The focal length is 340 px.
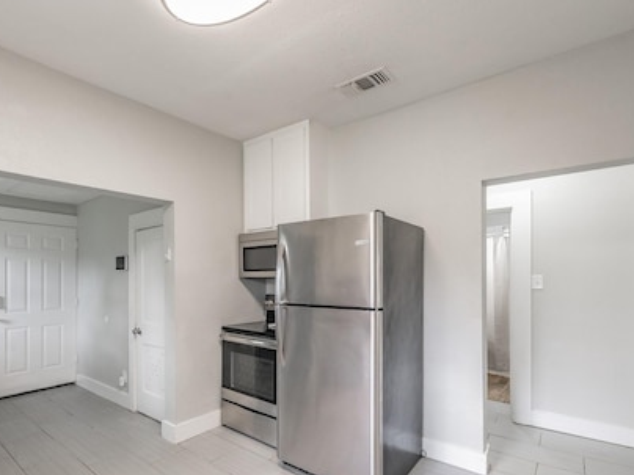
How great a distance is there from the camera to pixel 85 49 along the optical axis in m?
1.93

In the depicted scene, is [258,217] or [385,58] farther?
[258,217]

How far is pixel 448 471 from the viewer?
2296 mm

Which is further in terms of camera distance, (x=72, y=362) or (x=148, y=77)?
(x=72, y=362)

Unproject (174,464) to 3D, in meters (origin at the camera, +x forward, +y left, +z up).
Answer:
(2.15, 1.02, -1.62)

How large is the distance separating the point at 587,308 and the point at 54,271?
552 cm

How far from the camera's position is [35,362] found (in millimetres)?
3496

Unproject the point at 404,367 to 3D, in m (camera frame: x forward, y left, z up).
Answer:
(2.22, -0.54, -0.86)

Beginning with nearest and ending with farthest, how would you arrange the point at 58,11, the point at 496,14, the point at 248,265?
the point at 58,11, the point at 496,14, the point at 248,265

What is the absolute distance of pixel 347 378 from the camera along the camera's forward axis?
200 centimetres

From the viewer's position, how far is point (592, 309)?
10.0 feet

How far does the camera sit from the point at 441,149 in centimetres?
266

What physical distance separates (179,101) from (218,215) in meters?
0.96

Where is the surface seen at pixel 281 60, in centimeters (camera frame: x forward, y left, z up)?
(217, 25, 104)

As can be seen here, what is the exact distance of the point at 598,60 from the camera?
2.24 meters

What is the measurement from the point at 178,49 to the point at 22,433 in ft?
10.6

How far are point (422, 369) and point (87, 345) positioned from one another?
3.83 m

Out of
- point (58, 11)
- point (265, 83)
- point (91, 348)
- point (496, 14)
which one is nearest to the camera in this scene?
point (58, 11)

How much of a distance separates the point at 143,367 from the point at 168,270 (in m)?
1.23

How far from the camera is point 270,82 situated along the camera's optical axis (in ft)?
7.84

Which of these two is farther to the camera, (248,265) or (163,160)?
(248,265)

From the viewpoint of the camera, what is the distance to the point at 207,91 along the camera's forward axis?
8.03 ft

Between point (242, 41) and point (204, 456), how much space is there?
2.74 metres
